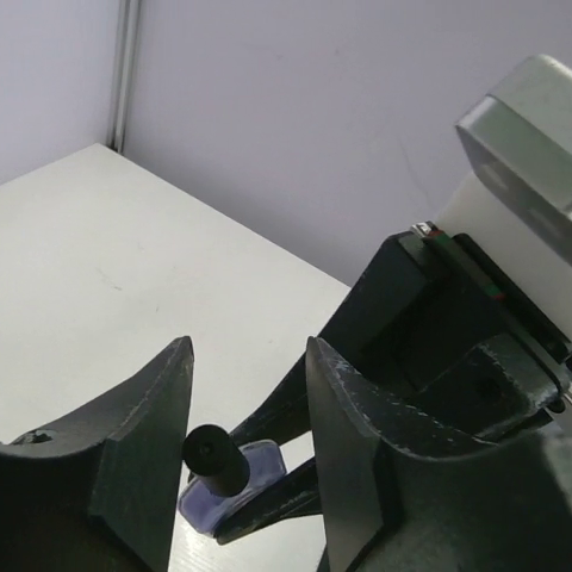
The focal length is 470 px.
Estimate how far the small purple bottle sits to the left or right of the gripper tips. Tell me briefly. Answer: Roughly 0.005 meters left.
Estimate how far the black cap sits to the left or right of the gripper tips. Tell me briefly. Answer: Roughly 0.010 meters left.
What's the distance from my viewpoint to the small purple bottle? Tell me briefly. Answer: Somewhere near 0.140 meters.
